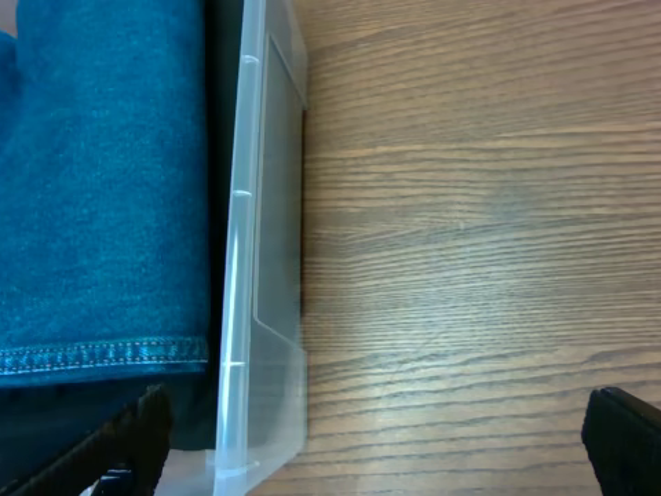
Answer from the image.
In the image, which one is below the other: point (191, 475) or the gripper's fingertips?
point (191, 475)
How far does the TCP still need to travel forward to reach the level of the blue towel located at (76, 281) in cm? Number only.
11.5
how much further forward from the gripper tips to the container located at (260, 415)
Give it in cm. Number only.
8.5
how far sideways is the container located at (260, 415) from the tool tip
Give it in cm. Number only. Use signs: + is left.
5.5
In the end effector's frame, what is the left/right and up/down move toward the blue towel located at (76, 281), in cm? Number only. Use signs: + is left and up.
[14.7, -3.4]
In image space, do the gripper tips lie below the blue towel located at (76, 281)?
yes
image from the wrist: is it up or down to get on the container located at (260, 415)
down
